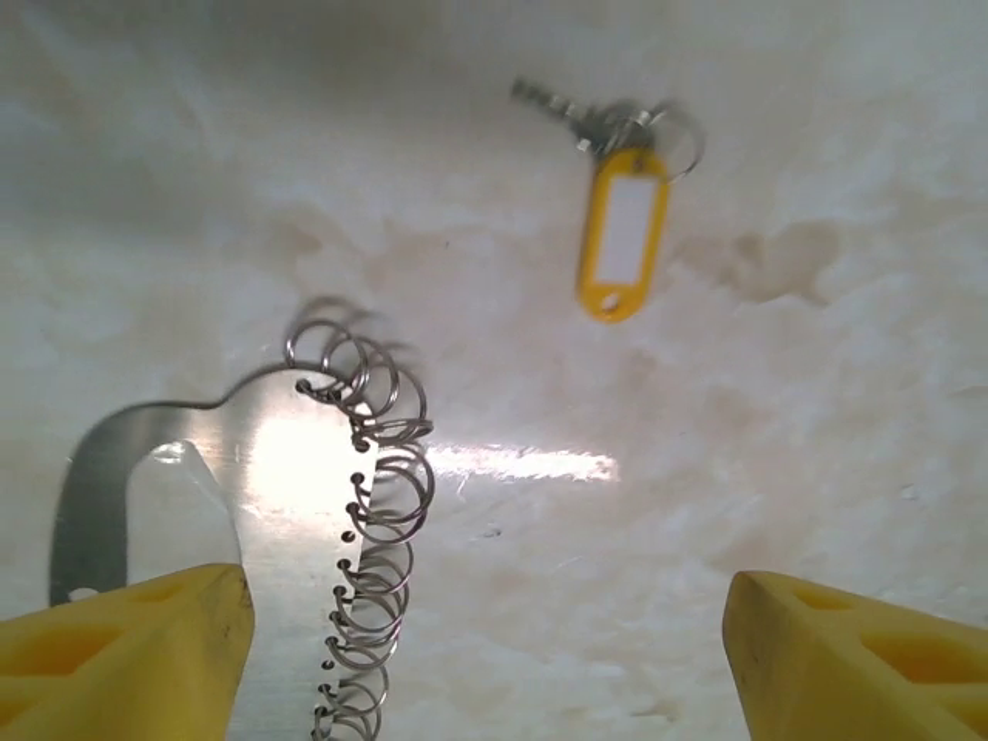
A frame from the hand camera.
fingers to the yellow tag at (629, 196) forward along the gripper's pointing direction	10.3 centimeters
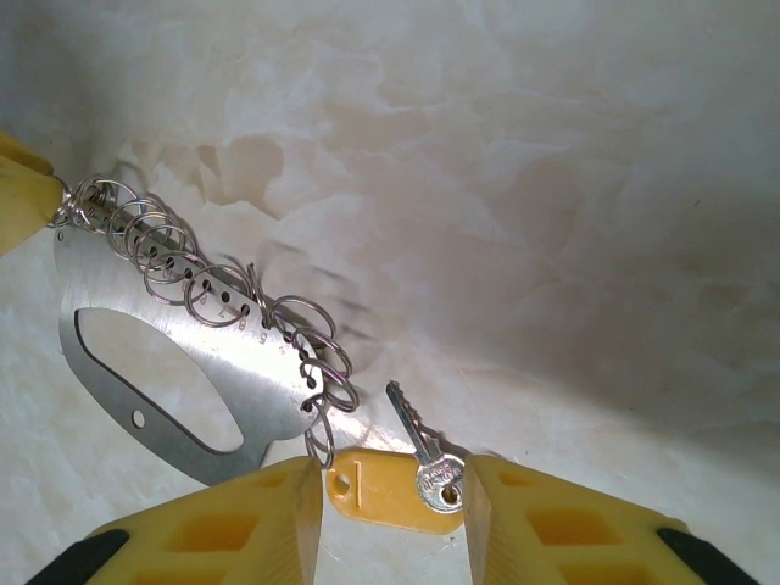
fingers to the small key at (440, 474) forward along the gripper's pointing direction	3.9 centimeters
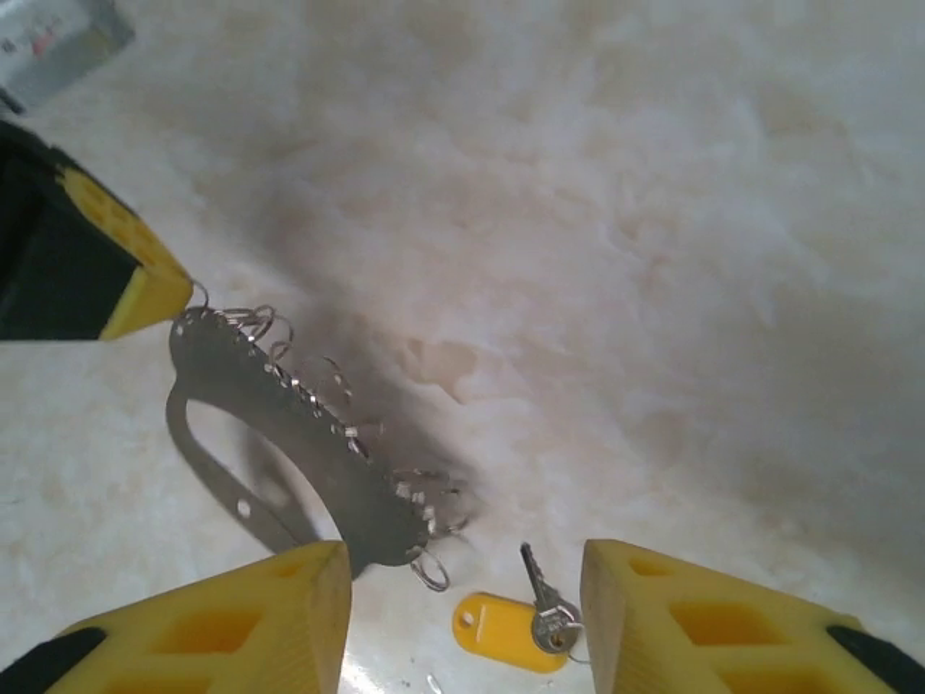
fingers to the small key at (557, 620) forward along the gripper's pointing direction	8.5 centimeters
